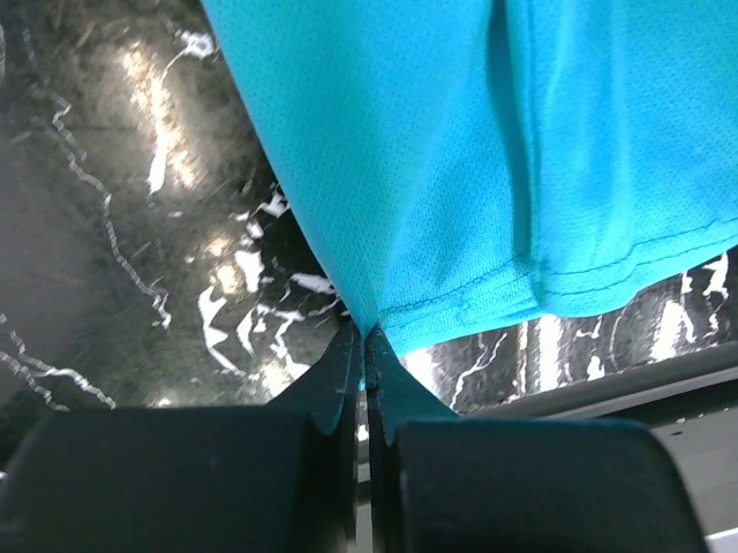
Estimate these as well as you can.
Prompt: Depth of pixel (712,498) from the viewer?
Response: Seen from the camera, pixel (712,498) lies at a depth of 25.2 cm.

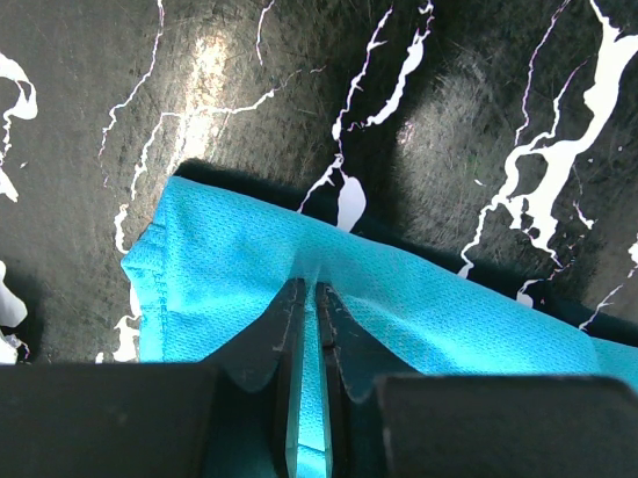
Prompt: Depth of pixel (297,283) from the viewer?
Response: Seen from the camera, pixel (297,283) lies at a depth of 13.5 cm.

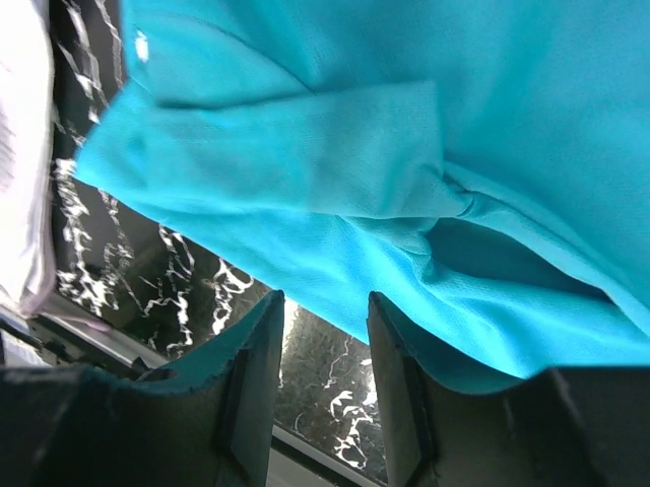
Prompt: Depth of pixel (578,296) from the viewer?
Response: Seen from the camera, pixel (578,296) lies at a depth of 17.0 cm.

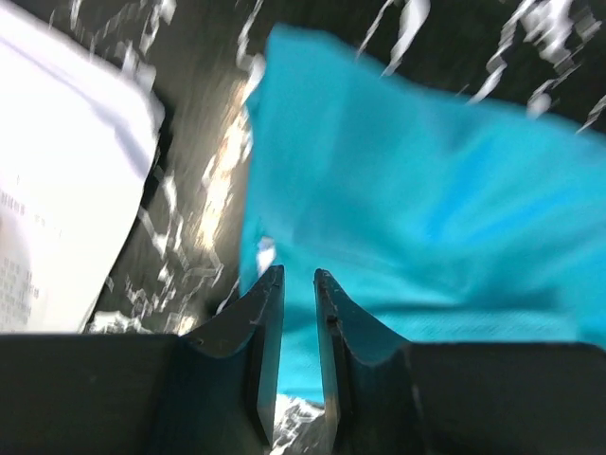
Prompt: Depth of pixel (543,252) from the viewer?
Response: Seen from the camera, pixel (543,252) lies at a depth of 16.8 cm.

